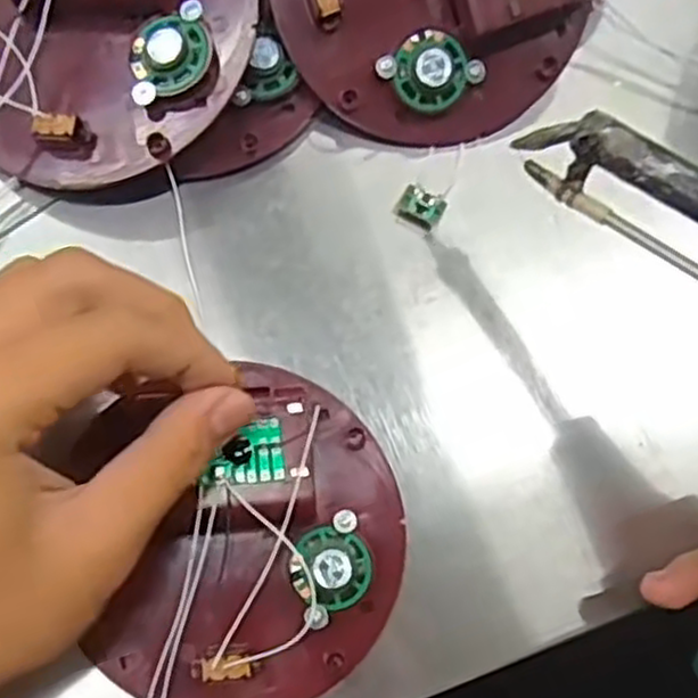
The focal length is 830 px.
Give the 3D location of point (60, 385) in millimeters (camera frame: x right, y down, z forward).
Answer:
(-73, 9, 205)

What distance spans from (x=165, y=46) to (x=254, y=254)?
0.466 ft

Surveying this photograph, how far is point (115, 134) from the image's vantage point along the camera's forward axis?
0.986 feet

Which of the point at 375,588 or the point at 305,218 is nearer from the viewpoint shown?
the point at 375,588

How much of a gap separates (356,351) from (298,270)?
0.052 m

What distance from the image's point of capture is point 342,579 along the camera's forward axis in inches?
10.71

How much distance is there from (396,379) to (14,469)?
26.2cm

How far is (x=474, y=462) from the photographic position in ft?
1.414

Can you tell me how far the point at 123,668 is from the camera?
0.269m

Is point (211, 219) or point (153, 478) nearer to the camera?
point (153, 478)

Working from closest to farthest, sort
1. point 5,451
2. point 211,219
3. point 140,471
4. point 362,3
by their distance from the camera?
point 5,451, point 140,471, point 362,3, point 211,219

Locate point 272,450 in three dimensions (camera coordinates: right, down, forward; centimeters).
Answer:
(-2.6, 3.4, 27.5)

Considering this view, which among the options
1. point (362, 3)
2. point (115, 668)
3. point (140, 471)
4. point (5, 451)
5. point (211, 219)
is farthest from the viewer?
point (211, 219)

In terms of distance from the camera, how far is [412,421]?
436 mm

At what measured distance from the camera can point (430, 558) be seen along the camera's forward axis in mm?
437

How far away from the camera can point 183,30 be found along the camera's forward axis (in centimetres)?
29.7

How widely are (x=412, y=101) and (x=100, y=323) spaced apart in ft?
0.540

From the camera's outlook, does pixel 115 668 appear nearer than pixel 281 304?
Yes

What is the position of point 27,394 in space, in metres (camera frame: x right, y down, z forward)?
(-0.079, 0.011, 0.197)

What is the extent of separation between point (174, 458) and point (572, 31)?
23.0cm

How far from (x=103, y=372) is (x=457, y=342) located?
0.797 feet

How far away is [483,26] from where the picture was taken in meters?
0.321

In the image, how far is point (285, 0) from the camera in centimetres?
31.8
